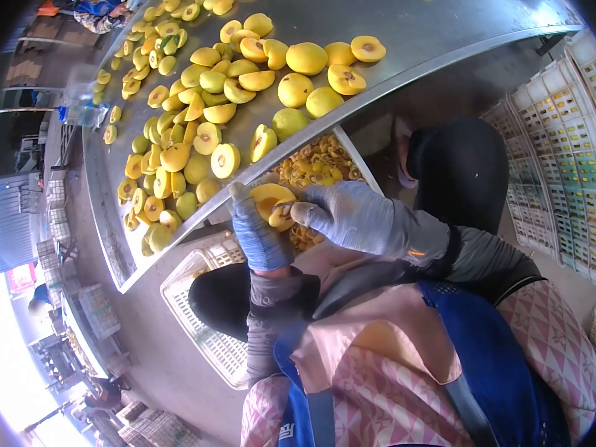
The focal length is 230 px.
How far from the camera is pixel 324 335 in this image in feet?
0.745

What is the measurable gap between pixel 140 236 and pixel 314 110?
0.575 meters

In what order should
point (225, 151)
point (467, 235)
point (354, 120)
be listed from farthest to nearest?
1. point (354, 120)
2. point (225, 151)
3. point (467, 235)

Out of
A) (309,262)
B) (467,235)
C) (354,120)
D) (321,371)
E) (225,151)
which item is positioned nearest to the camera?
(321,371)

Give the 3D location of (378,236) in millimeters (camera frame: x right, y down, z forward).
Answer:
(91, 15, 247)

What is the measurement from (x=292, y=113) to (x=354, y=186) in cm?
18.5

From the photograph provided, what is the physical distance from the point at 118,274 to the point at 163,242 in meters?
0.418

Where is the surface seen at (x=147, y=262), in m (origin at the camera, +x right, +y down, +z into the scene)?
(-0.402, 0.101, 0.510)

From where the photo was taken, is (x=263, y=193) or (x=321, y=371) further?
(x=263, y=193)

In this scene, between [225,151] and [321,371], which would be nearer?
[321,371]

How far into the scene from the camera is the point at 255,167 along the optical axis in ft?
1.206

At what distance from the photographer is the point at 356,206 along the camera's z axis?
0.810 ft

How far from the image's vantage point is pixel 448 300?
18.9 centimetres

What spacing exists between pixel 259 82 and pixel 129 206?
0.562 m

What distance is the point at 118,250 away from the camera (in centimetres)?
65.4

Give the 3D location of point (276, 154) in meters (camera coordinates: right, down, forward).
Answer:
(-0.035, -0.111, 0.355)

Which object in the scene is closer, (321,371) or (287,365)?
(321,371)

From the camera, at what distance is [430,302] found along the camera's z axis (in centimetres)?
18.7

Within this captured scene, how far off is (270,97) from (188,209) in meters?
0.297

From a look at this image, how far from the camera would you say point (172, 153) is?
41.1 centimetres

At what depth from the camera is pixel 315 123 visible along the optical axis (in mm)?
327

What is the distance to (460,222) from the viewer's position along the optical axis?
25.0 centimetres

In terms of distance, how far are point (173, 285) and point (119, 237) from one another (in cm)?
30.0
